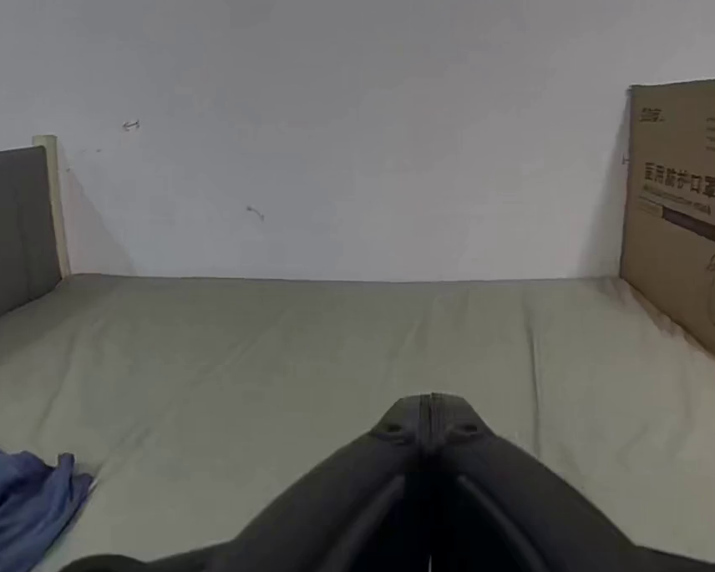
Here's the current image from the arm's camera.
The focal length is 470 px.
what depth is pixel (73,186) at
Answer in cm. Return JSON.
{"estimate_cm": 114.8}

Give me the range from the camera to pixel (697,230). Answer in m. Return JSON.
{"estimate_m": 0.739}

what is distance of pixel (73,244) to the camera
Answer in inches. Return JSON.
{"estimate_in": 47.4}

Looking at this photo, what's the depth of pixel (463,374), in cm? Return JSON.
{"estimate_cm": 71.5}

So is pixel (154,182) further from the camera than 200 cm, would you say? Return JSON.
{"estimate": false}

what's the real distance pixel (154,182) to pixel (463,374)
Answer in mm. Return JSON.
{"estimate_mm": 882}

